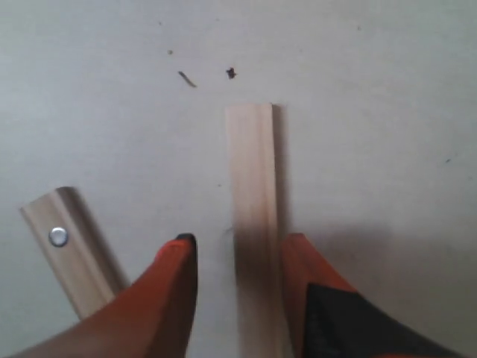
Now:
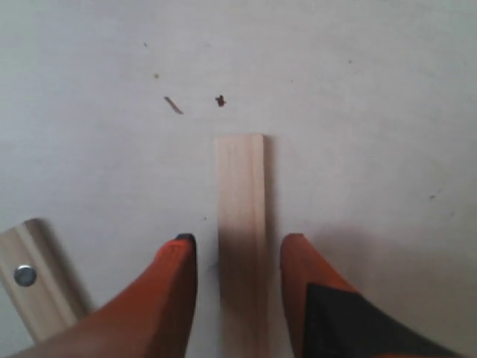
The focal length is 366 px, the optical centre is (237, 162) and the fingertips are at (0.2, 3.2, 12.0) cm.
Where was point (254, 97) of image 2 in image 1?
[263, 67]
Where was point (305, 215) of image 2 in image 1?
[317, 190]
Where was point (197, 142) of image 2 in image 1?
[210, 114]
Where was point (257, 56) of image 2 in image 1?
[265, 26]
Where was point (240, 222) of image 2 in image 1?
[252, 191]
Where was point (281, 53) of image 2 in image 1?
[289, 22]
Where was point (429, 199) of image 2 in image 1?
[445, 163]
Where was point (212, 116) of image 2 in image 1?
[223, 88]
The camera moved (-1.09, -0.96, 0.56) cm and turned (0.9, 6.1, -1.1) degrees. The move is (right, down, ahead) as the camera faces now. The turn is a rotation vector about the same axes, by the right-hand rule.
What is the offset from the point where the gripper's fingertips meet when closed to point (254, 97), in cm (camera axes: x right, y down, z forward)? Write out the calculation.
Same point in image 1: (263, 67)
Lens distortion: small
Without the rotation = (263, 67) rotated by (-0.9, -6.1, 1.1) degrees = (226, 73)
Disparity in x = 226 - 254 = -28 px
Pixels from centre = 226 - 237 = -11 px
Depth = (focal length × move right - pixels from centre × move ahead) / disparity = (366 × (-1.09) - (-11) × 0.56) / (-28) = (-398.94 - (-6.16)) / (-28) = -392.78 / (-28) = 14.0 cm
Right of the camera = (x - centre x) × depth / focal length = (254 - 237) × 14.0 / 366 = 0.7 cm
Down from the camera = (y - centre y) × depth / focal length = (97 - 162) × 14.0 / 366 = -2.5 cm
Offset = (right, down, depth) - fingertips = (0.7, -2.5, 14.0) - (0.2, 3.2, 12.0) = (0.5, -5.7, 2.0) cm
Between the fingers? no
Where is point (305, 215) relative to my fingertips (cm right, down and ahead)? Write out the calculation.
Same point in image 1: (317, 190)
Lens distortion: small
Without the rotation = (317, 190) rotated by (-0.9, -6.1, 1.1) degrees = (276, 196)
Disparity in x = 276 - 305 = -29 px
Pixels from centre = 276 - 237 = 39 px
Depth = (focal length × move right - pixels from centre × move ahead) / disparity = (366 × (-1.09) - 39 × 0.56) / (-29) = (-398.94 - 21.84) / (-29) = -420.78 / (-29) = 14.5 cm
Right of the camera = (x - centre x) × depth / focal length = (305 - 237) × 14.5 / 366 = 2.7 cm
Down from the camera = (y - centre y) × depth / focal length = (215 - 162) × 14.5 / 366 = 2.1 cm
Offset = (right, down, depth) - fingertips = (2.7, 2.1, 14.5) - (0.2, 3.2, 12.0) = (2.5, -1.1, 2.5) cm
Between the fingers? no
